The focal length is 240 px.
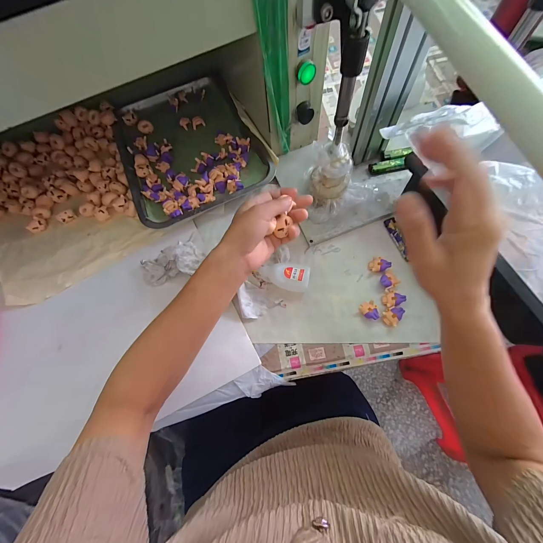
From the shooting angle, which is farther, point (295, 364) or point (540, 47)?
point (540, 47)

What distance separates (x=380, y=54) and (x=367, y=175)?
173 millimetres

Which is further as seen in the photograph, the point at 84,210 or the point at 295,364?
the point at 84,210

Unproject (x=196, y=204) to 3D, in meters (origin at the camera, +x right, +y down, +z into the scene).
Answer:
(-0.136, -0.121, 0.440)

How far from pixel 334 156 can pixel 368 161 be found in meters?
0.169

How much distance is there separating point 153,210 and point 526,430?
57.7 cm

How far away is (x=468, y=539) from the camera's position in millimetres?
191

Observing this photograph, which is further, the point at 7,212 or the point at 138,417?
the point at 7,212

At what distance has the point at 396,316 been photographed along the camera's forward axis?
1.184 ft

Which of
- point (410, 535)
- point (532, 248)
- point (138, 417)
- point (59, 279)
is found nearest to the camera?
point (410, 535)

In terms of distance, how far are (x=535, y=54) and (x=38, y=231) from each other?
1001 millimetres

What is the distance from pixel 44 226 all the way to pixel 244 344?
43.9cm

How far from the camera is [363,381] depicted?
3.135 ft

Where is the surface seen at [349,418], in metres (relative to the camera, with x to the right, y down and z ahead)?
(0.125, 0.236, 0.390)

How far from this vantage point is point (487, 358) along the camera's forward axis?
0.746 feet

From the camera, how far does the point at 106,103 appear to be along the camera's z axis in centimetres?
50.2

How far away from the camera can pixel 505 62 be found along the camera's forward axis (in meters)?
0.126

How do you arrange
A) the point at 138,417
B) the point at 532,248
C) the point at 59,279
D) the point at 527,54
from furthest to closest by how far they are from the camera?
the point at 527,54, the point at 59,279, the point at 532,248, the point at 138,417

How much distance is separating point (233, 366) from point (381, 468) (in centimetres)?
21.8

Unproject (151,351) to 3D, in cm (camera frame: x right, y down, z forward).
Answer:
(-13.4, 9.0, 27.2)

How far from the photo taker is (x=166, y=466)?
0.636 meters

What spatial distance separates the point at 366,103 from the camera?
0.363 meters

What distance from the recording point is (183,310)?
0.933ft
